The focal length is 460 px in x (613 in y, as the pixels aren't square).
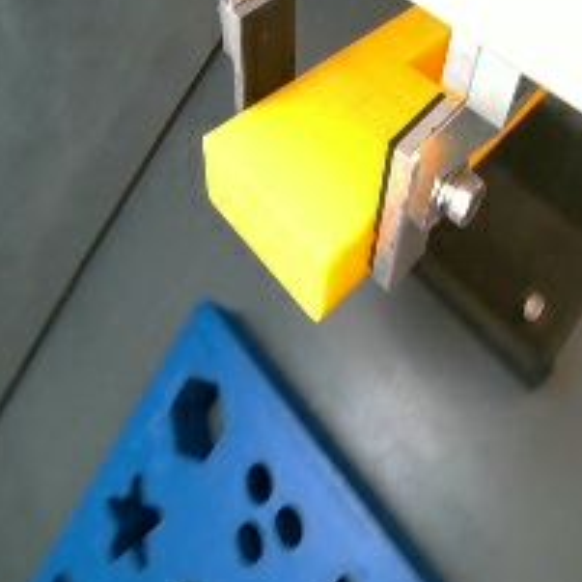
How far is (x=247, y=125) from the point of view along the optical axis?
0.14m

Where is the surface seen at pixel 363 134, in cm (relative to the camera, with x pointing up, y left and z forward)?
(3.8, -2.3, 14.4)

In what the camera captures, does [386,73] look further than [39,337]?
No

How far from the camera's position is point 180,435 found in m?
0.31

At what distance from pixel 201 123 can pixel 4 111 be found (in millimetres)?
159

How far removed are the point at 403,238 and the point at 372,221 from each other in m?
0.01

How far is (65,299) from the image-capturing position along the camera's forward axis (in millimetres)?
427

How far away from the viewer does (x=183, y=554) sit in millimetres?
287

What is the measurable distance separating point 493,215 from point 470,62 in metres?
0.22

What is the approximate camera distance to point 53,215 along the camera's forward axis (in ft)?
1.31

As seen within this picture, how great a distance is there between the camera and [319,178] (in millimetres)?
133

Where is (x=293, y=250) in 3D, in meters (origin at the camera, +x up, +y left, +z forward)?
(0.009, -0.001, 0.127)

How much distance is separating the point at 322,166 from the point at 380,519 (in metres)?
0.18

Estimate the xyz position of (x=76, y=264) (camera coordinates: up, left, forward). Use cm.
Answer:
(1.8, 19.7, 41.7)

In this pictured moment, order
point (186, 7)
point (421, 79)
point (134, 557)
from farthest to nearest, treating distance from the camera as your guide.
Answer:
1. point (186, 7)
2. point (134, 557)
3. point (421, 79)

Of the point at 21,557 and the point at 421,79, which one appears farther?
the point at 21,557

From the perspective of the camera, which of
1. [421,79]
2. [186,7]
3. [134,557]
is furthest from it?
[186,7]

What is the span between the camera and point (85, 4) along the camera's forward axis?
366 millimetres

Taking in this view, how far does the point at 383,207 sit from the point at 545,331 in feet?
0.66

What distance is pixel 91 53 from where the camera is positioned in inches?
14.81

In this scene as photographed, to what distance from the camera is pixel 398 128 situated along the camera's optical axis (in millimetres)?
147

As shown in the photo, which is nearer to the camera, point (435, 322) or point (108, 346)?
point (435, 322)

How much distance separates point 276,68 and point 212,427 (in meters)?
0.24
